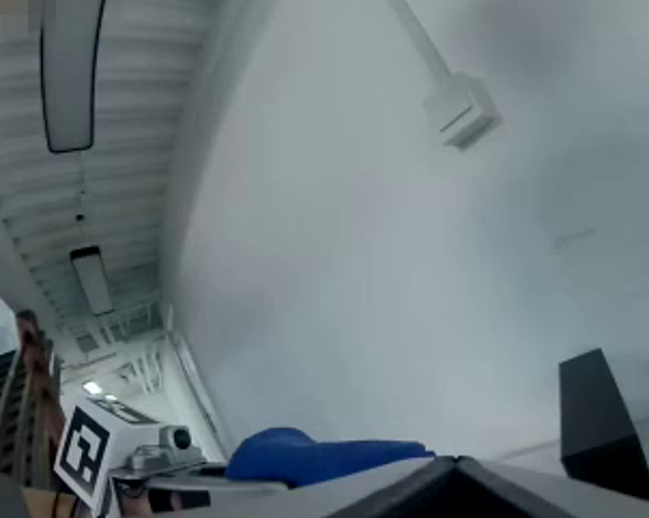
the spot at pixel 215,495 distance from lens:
19.4 cm
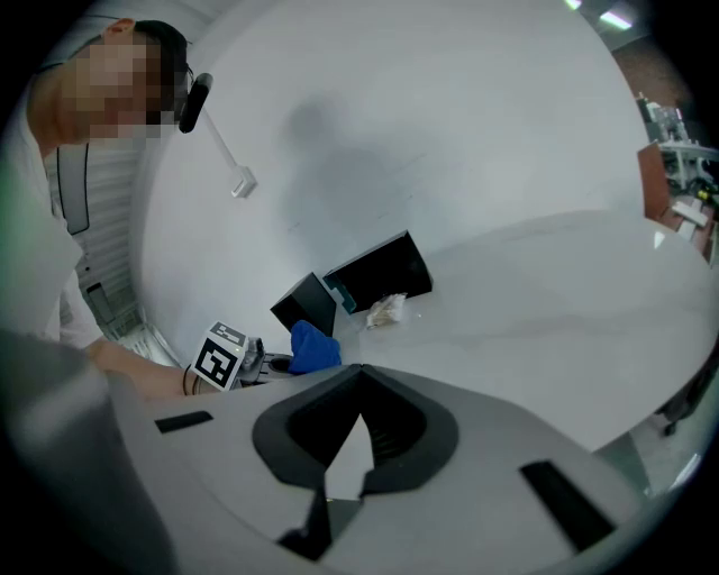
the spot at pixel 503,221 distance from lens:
40.4 cm
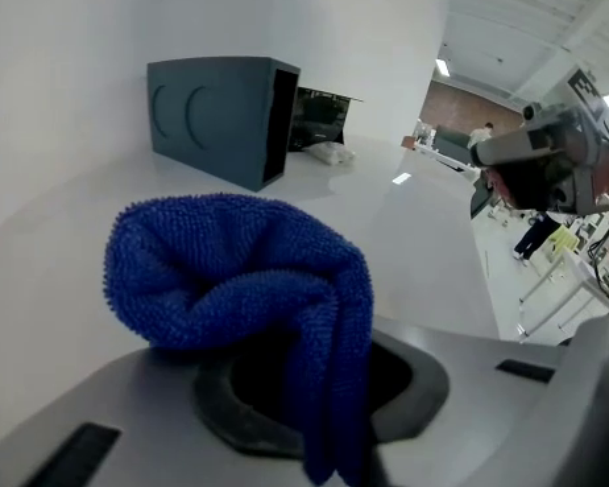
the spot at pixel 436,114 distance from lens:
370.8 cm
